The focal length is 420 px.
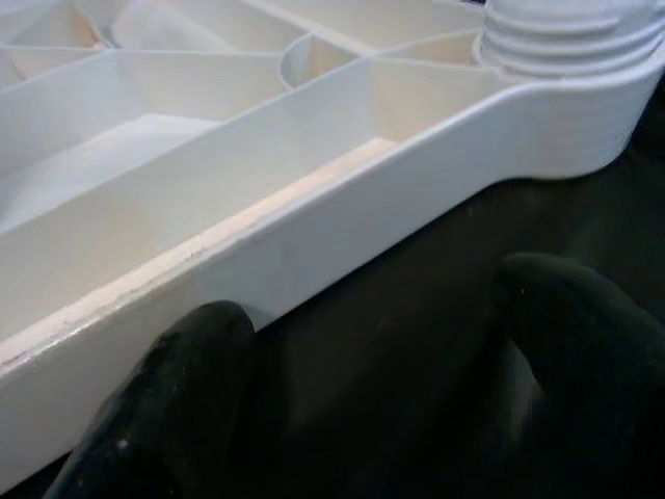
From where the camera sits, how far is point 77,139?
193mm

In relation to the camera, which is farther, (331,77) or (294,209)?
(331,77)

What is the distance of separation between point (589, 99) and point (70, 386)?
0.141 meters

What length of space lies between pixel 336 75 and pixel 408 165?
0.059 m

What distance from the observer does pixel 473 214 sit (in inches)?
5.11

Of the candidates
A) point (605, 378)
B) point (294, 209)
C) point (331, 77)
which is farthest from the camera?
point (331, 77)

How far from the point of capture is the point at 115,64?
0.627 feet

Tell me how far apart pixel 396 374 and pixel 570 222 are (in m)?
0.071

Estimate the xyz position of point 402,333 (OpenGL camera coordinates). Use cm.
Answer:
(1.8, -2.3, -10.7)

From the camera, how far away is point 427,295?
0.113 meters

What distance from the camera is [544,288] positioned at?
0.260 ft

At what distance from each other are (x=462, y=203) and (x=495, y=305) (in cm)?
4.8

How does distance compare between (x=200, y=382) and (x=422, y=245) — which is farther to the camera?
(x=422, y=245)

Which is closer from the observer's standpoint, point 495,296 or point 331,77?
point 495,296

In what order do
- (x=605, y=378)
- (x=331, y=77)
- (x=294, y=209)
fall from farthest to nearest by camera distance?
(x=331, y=77) > (x=294, y=209) > (x=605, y=378)

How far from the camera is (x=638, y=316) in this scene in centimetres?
6.6

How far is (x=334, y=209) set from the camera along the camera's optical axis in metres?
0.097

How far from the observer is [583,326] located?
0.069 meters

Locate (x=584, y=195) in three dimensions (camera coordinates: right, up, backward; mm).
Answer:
(79, 15, -131)

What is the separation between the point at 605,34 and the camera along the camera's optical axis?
0.342ft

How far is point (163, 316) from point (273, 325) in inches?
1.26

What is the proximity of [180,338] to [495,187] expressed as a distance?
0.108 m

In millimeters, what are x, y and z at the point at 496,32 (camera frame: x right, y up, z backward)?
(45, 59, -116)
